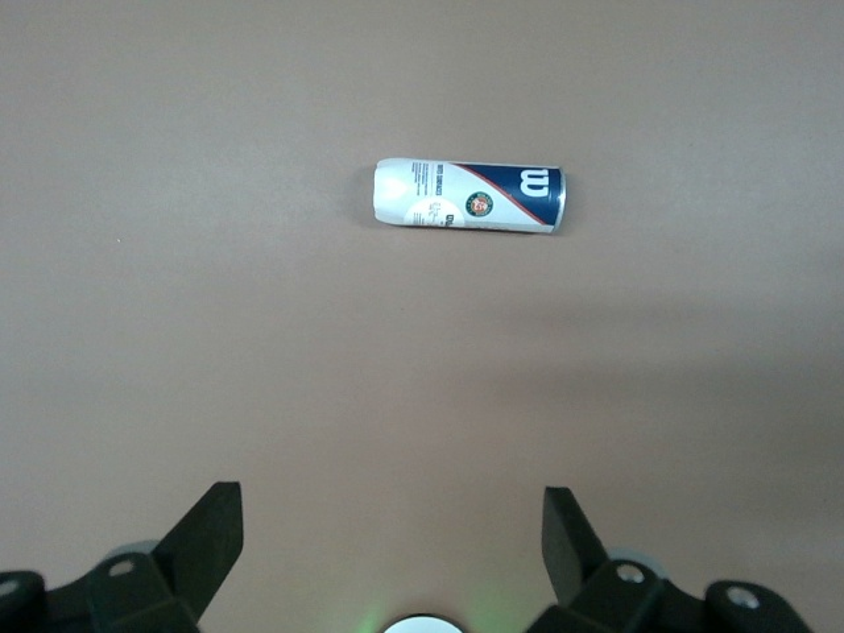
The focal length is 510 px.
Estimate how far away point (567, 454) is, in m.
0.683
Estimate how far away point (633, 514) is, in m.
0.697
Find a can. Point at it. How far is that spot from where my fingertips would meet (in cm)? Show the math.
Where the fingertips would meet: at (394, 515), depth ≈ 16.4 cm
Can: at (446, 194), depth ≈ 56.1 cm
Forward = object depth - fingertip depth = 56.1 - 16.4 = 39.7 cm
Right of the fingertips ≈ 3.2 cm
Down from the fingertips ≈ -20.2 cm
Distance = √(forward² + right² + down²) = √(39.7² + 3.2² + (-20.2)²) = 44.7 cm
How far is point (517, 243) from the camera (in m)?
0.639
